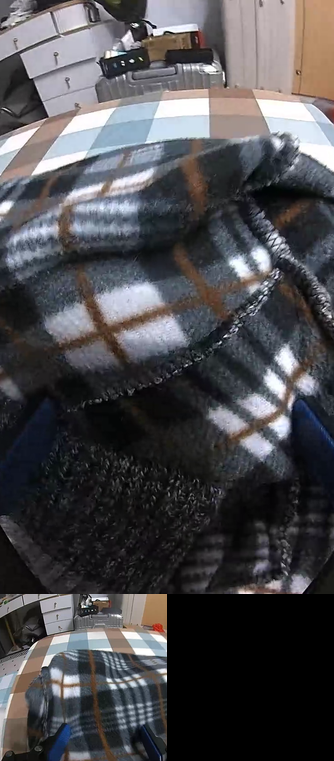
<question>Camera distance of the dark plaid fleece garment located at (123, 689), in cm?</question>
<answer>About 12.8 cm.</answer>
<question>Which one is farther, camera-wise: the silver suitcase located at (98, 620) or the point at (30, 625)?</question>
<answer>The point at (30, 625).</answer>
<question>How far away from the viewer does the checked bed located at (105, 641) sit, in cm?</question>
<answer>About 29.6 cm.</answer>
<question>Let me know the depth of the point at (74, 609). I need it in cm.</question>
<answer>About 107.0 cm.</answer>
<question>Can you tell how far the tall white cabinet located at (134, 601) is from the camera, in cm?</question>
<answer>About 94.1 cm.</answer>
<question>Looking at this photo, is the point at (57, 616) or the point at (123, 728) farther from where the picture was taken?</question>
<answer>The point at (57, 616).</answer>
<question>which is nearer, the point at (43, 643) or the point at (163, 742)</question>
<answer>The point at (163, 742).</answer>
